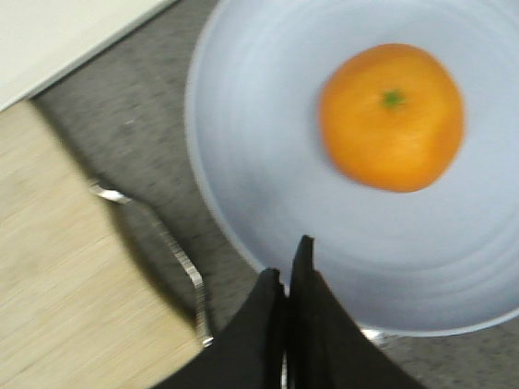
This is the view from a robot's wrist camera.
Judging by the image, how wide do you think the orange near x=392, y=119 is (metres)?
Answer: 0.070 metres
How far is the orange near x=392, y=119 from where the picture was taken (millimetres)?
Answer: 215 millimetres
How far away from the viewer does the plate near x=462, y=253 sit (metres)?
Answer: 0.260 metres
